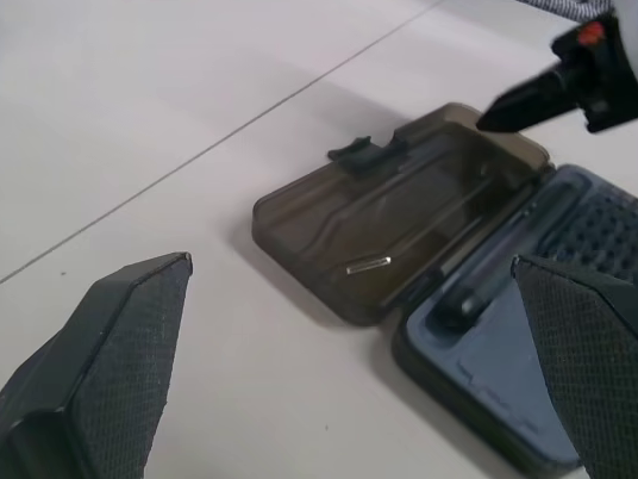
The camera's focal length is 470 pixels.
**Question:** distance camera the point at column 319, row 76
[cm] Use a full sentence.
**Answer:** From the viewpoint of this photo, the point at column 319, row 76 is 35.7 cm away.

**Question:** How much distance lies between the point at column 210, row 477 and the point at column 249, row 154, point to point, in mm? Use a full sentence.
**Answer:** A string stretched from the point at column 210, row 477 to the point at column 249, row 154 would measure 178 mm.

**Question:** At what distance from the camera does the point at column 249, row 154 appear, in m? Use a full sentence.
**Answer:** The estimated depth of the point at column 249, row 154 from the camera is 0.271 m.

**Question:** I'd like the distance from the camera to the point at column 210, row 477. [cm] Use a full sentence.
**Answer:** In this image, the depth of the point at column 210, row 477 is roughly 14.0 cm.

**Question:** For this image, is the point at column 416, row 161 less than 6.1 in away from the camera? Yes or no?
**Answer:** no

